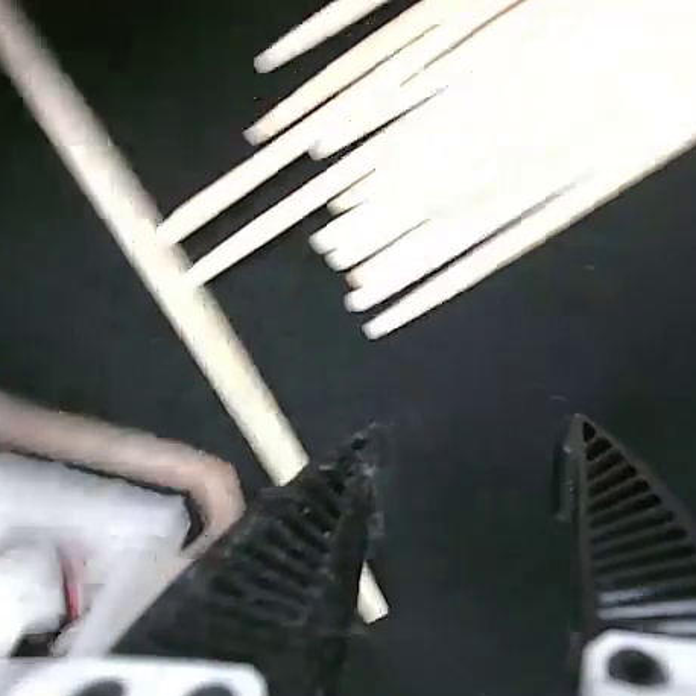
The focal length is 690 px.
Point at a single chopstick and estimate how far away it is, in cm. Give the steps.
Pixel: (161, 274)
Opposite edges: (119, 245), (158, 219)
Size in pixels = √((158 - 119)² + (245 - 219)²) = 47 px
Physical size ≈ 1.3 cm
Depth = focal length × physical size / size in pixels = 690 × 1.3 / 47 = 19.1 cm
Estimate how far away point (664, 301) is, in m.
0.21
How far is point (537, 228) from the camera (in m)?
0.19
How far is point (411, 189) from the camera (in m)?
0.18
